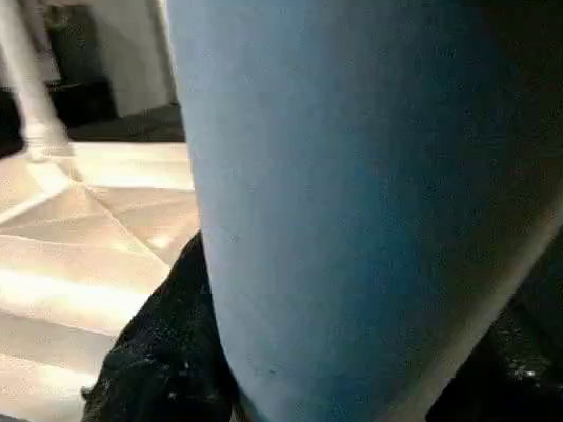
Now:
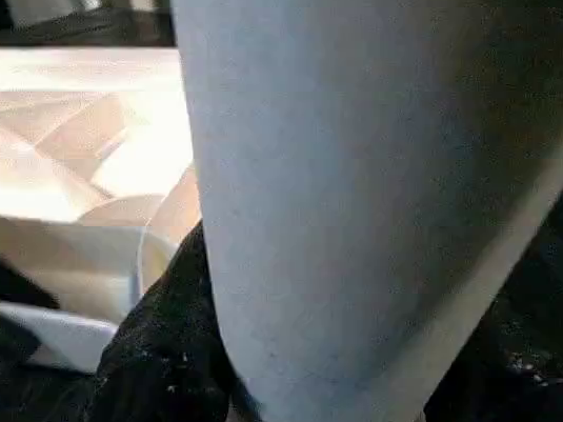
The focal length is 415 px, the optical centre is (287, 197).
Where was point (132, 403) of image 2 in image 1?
on the gripper
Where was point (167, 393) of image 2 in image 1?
on the gripper
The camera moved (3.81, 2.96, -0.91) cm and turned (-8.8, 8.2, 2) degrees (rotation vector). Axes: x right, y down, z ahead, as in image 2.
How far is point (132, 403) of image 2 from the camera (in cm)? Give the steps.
Match in image 1: it moves with the camera, so can't triangulate
Depth ≈ 6.2 cm
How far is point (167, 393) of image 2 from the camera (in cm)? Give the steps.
Match in image 1: it moves with the camera, so can't triangulate
Depth ≈ 6.4 cm
